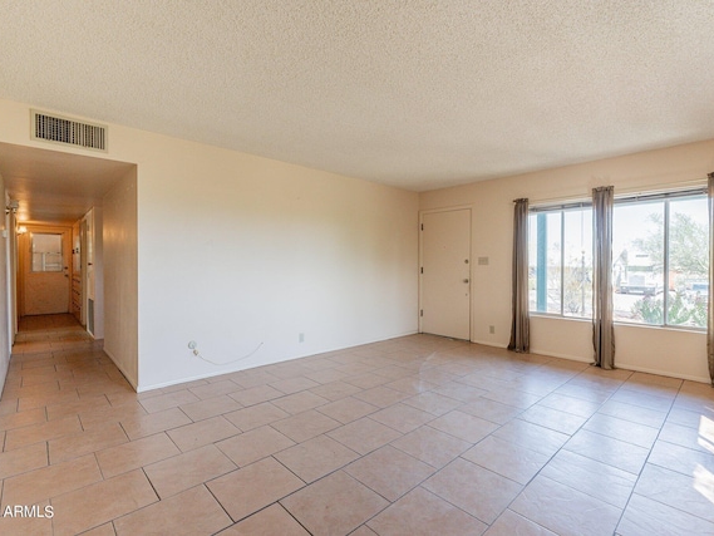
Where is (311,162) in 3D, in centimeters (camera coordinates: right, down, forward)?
(-58, -138, 473)

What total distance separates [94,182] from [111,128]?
4.19ft

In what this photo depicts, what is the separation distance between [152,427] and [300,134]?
2.92 meters

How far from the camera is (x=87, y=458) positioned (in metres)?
2.38

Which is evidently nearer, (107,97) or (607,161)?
(107,97)

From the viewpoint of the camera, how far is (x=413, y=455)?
95.5 inches

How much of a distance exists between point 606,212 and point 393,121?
3004 millimetres

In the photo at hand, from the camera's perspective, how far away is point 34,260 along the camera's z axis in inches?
350

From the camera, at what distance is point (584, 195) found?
4.64 meters

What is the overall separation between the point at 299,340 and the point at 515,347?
3105mm

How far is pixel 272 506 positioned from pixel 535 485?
149 cm

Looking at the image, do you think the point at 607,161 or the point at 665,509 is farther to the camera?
the point at 607,161

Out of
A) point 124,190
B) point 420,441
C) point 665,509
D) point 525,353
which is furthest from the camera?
point 525,353

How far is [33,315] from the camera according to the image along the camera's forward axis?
346 inches

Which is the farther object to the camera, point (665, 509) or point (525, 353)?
point (525, 353)

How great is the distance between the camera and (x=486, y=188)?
5.65m

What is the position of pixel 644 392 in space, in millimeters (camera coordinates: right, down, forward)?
(2899, 1249, 3574)

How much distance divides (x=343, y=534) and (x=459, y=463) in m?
0.94

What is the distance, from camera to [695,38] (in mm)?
2071

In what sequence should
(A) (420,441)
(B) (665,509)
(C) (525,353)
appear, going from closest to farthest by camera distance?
(B) (665,509), (A) (420,441), (C) (525,353)

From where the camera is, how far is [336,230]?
5352 millimetres

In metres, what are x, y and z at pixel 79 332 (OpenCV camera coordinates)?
(-5.02, 1.16, 6.70)

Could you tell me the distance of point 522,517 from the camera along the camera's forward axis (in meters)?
1.82
